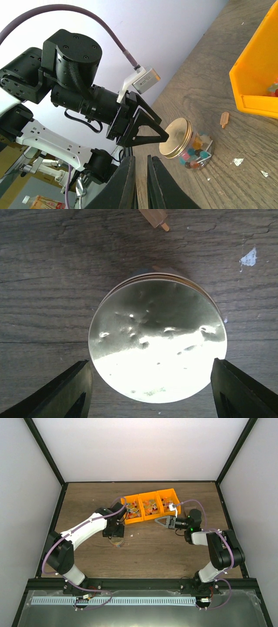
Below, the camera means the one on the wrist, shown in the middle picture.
Are my fingertips within 2 inches of the lid seen at (156, 338)? Yes.
